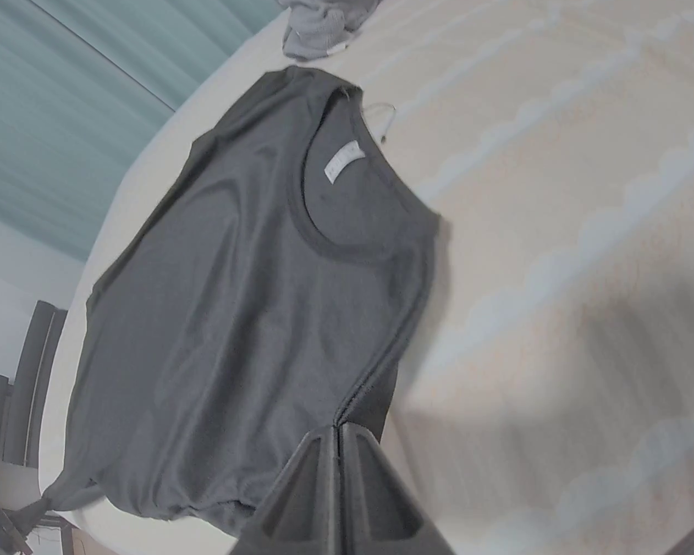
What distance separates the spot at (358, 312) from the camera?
Roughly 5.1 in from the viewpoint.
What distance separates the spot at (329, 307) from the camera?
Roughly 5.6 in from the viewpoint.
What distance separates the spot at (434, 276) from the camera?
Roughly 4.8 in from the viewpoint.
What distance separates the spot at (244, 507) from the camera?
Roughly 4.4 in from the viewpoint.
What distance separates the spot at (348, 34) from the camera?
Roughly 11.5 in from the viewpoint.
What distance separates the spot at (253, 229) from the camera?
Roughly 8.2 in from the viewpoint.
